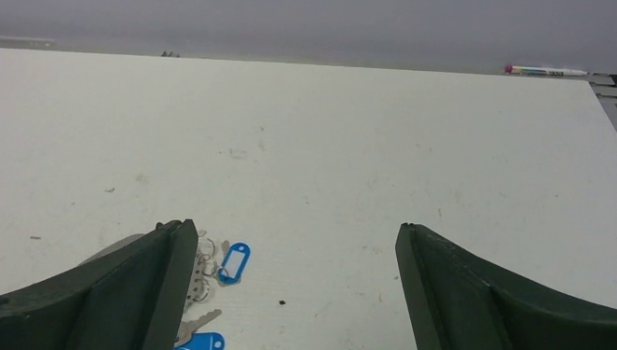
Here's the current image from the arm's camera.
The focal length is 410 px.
Input: Report the depth value at point <606, 110>.
Output: about 599 mm
Input: please estimate depth for point <217, 73>
Output: about 642 mm
Input: Find the depth of point <289, 343>.
Output: about 369 mm
Input: For this image, determine the depth of point <463, 257>.
Output: about 105 mm
